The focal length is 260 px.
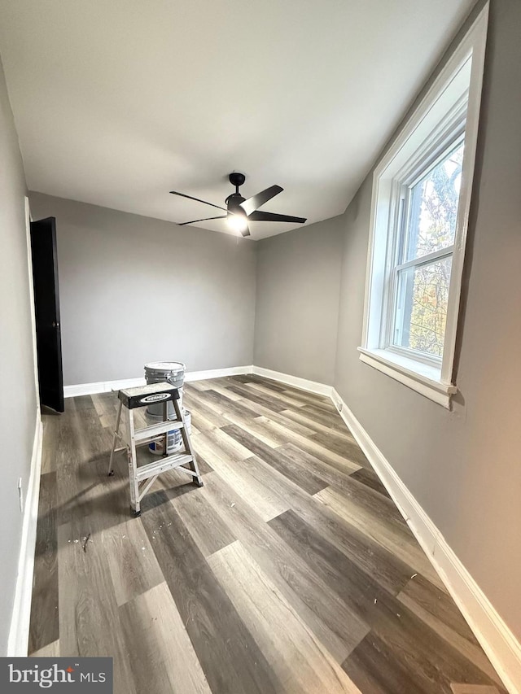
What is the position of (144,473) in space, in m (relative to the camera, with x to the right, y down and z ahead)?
(-0.72, 0.78, 1.63)

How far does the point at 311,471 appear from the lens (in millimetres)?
2039

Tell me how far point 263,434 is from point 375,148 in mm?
2697

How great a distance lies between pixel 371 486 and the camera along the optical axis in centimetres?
189

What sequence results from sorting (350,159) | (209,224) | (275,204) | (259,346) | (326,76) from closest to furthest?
(326,76)
(350,159)
(275,204)
(209,224)
(259,346)

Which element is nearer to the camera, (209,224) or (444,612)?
(444,612)

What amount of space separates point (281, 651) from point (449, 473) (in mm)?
1004

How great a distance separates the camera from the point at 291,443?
247cm

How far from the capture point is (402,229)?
230cm

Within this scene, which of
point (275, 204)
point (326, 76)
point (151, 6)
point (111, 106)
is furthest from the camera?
point (275, 204)

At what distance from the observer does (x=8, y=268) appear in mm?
1373

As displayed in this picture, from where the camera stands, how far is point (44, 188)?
3.03 metres

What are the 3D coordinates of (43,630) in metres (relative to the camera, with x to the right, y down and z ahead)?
(-0.80, 1.04, 0.97)

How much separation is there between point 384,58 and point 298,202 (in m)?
1.89

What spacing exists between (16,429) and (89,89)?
204 centimetres

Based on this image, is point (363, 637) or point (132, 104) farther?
point (132, 104)

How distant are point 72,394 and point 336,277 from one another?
3.96 metres

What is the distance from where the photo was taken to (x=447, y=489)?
1.26 metres

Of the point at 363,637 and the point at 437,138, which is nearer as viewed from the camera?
the point at 363,637

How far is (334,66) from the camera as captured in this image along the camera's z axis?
146 cm

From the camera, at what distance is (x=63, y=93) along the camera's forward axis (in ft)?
5.53

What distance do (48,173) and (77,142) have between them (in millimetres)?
813

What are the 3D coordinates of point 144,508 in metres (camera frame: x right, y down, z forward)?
(-0.71, 0.99, 1.63)
